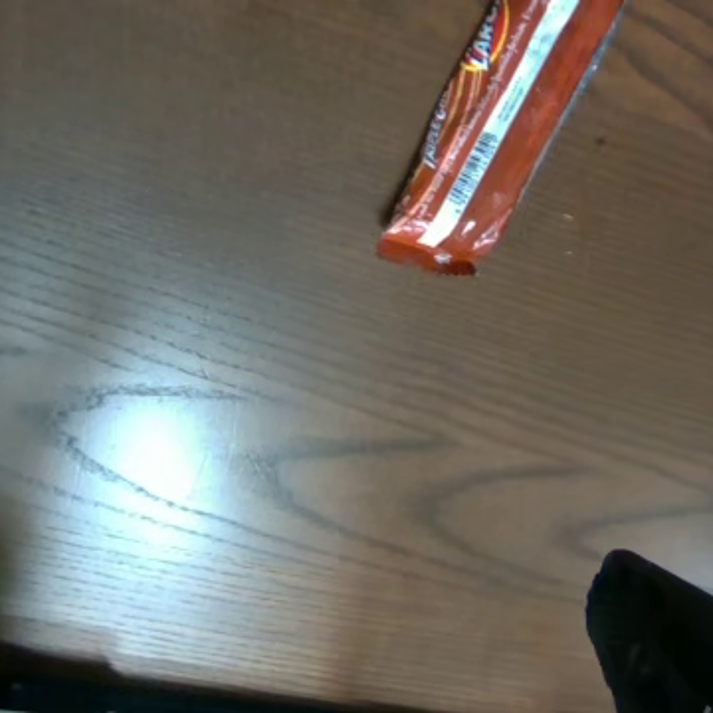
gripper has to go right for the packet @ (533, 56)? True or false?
true

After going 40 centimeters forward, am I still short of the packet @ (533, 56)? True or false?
false

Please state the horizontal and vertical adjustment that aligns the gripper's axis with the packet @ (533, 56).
right: 10.1 centimeters / up: 6.8 centimeters

